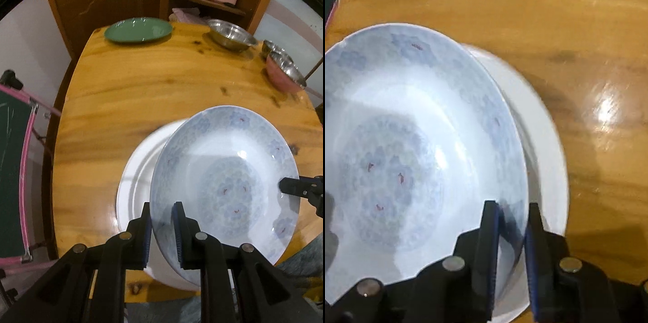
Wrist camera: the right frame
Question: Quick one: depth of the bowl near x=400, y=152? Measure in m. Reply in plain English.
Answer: Measured from the camera, the bowl near x=400, y=152 is 0.162 m away.

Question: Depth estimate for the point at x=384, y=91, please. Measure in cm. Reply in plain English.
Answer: The camera is separated from the point at x=384, y=91 by 16.1 cm.

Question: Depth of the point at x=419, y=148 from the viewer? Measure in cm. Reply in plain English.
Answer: The depth of the point at x=419, y=148 is 15.7 cm.

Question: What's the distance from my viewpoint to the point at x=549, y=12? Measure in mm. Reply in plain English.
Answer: In this image, the depth of the point at x=549, y=12 is roughly 184 mm.

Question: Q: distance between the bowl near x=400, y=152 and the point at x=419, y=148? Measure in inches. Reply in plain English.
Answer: The direct distance between the bowl near x=400, y=152 and the point at x=419, y=148 works out to 0.6 in.

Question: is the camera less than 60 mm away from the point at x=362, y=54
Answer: no

